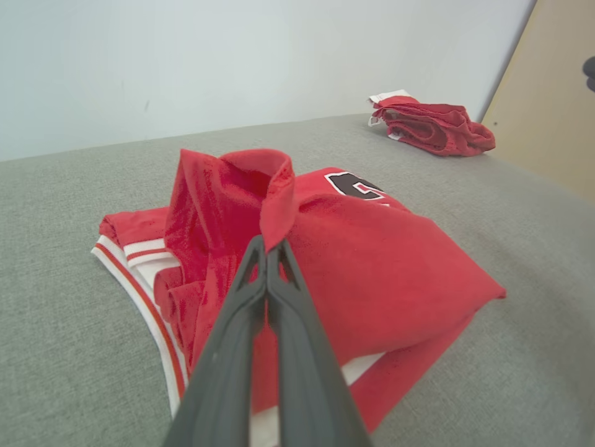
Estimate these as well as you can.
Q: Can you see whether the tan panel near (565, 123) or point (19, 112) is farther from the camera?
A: The tan panel near (565, 123).
